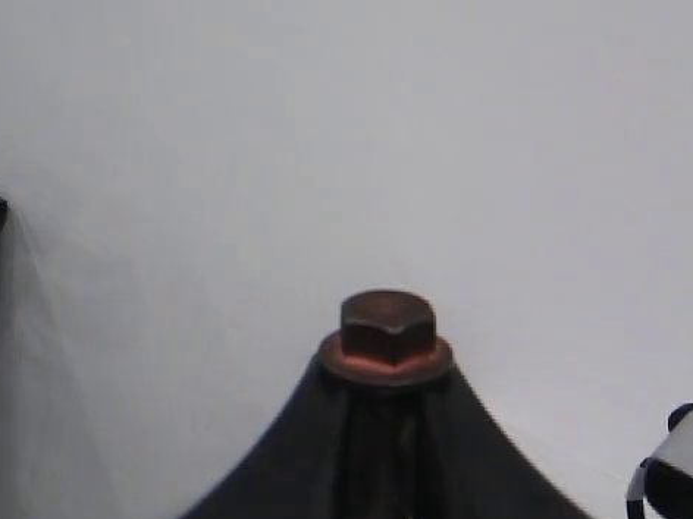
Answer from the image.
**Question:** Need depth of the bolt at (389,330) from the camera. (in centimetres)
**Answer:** Approximately 9.8 centimetres

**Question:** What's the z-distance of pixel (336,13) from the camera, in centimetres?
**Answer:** Approximately 70.8 centimetres

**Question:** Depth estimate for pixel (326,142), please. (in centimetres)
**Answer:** Approximately 75.7 centimetres

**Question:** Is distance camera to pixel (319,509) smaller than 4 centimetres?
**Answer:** No

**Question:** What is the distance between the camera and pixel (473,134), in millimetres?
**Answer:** Approximately 661 millimetres

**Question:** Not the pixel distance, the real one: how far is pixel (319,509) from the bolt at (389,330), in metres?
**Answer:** Approximately 0.028 metres

